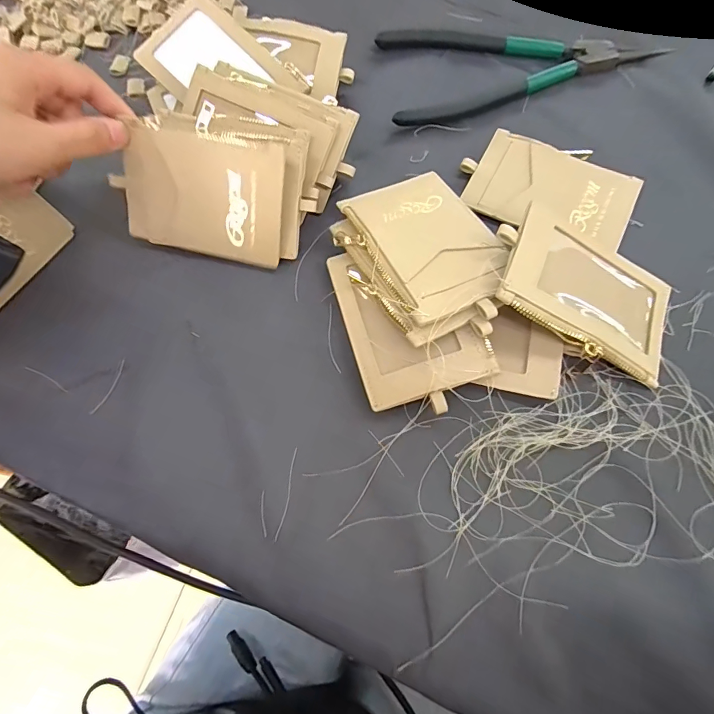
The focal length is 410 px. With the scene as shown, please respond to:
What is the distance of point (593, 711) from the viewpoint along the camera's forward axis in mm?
182

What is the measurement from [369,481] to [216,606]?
0.26m

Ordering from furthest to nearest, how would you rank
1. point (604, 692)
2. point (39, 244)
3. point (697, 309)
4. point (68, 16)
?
point (68, 16) → point (39, 244) → point (697, 309) → point (604, 692)

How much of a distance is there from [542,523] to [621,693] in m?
0.07

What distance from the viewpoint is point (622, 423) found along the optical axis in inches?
9.00

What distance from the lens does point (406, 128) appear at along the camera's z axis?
0.32 metres

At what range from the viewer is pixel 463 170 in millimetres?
303

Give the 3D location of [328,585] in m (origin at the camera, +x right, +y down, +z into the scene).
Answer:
(-0.014, 0.113, 0.203)

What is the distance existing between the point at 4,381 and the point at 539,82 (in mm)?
438

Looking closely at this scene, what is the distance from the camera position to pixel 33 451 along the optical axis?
9.29 inches

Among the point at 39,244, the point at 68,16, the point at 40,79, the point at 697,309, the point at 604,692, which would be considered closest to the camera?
the point at 604,692

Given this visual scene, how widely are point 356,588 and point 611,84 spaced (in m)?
0.42

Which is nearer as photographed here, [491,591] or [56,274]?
[491,591]

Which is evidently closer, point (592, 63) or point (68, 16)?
point (592, 63)

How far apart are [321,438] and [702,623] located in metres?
0.20

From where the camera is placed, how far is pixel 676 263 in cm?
27.1

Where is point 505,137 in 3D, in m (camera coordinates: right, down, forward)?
(0.111, -0.164, 0.307)

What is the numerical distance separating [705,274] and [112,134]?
0.38 m

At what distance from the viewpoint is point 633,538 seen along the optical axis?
206 mm

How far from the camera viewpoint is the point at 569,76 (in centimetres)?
33.0

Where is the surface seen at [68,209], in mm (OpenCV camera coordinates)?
(-218, -112, 310)

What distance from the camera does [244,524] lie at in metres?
0.21

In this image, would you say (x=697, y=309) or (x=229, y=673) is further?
(x=229, y=673)
